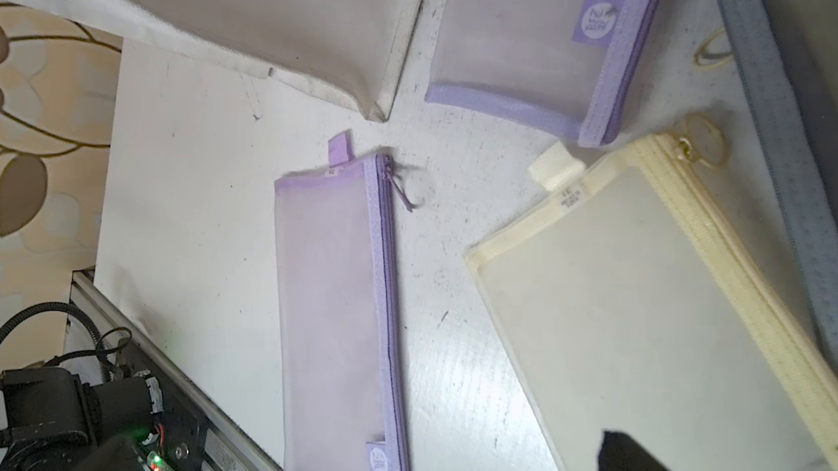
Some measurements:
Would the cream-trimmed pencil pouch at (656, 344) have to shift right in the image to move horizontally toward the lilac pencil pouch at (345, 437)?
No.
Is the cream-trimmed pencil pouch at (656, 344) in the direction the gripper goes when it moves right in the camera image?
Yes.
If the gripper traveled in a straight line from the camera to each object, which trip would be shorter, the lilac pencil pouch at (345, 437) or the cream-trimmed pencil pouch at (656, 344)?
The cream-trimmed pencil pouch.
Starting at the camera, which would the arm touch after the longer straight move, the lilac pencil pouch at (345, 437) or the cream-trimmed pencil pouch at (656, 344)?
The lilac pencil pouch.
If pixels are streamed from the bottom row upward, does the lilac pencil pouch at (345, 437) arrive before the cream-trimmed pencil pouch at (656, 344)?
Yes.
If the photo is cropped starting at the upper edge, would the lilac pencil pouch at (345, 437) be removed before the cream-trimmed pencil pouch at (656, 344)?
No.
